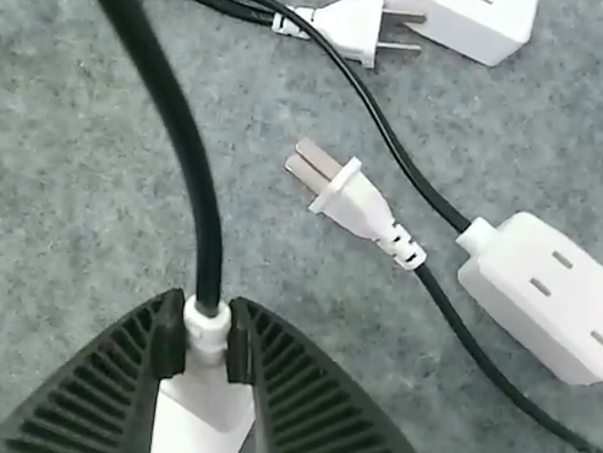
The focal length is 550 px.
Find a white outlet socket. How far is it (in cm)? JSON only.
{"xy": [547, 299], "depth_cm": 15.9}
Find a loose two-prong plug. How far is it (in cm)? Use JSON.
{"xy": [351, 201], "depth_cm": 16.8}
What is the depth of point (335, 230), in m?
0.180
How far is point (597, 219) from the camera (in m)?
0.186
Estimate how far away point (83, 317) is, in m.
0.169
